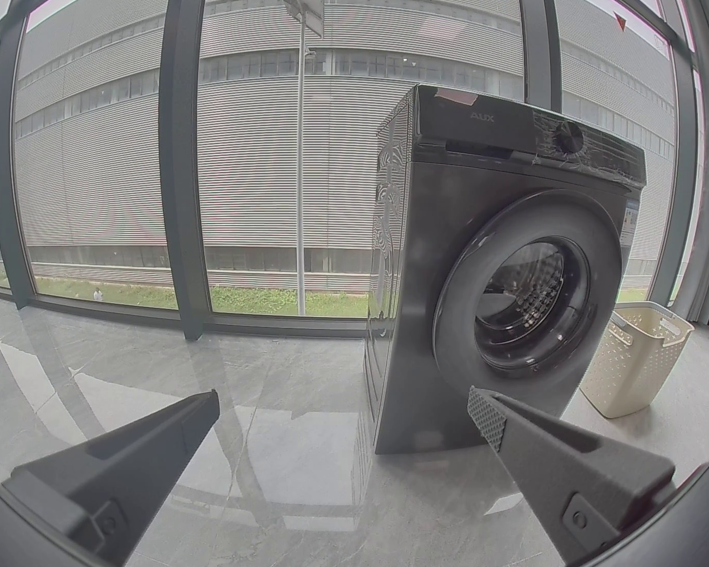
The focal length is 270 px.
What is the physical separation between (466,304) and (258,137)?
0.940 metres

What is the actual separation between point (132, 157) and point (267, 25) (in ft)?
2.630

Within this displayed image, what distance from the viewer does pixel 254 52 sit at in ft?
2.478

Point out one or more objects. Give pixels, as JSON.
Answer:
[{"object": "machine", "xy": [504, 269]}]

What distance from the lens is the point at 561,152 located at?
1.192 feet

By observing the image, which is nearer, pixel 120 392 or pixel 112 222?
pixel 120 392

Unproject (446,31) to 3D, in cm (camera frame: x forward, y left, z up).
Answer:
(76.0, -38.6, 98.6)

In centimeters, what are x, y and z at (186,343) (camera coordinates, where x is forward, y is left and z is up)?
(102.9, 72.8, -27.3)

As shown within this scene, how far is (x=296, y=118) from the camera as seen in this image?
880 millimetres

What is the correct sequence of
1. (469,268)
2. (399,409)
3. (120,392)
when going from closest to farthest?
(469,268) → (399,409) → (120,392)

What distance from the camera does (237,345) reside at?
1069 millimetres

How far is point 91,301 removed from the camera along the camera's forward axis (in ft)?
3.618

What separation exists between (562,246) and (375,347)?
19.74 inches

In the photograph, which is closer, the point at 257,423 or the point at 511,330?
the point at 511,330

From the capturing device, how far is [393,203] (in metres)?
0.487

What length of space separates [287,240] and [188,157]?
1.717 feet

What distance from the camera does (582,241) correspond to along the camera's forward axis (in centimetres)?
44.6

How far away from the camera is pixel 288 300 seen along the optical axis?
46.04 inches
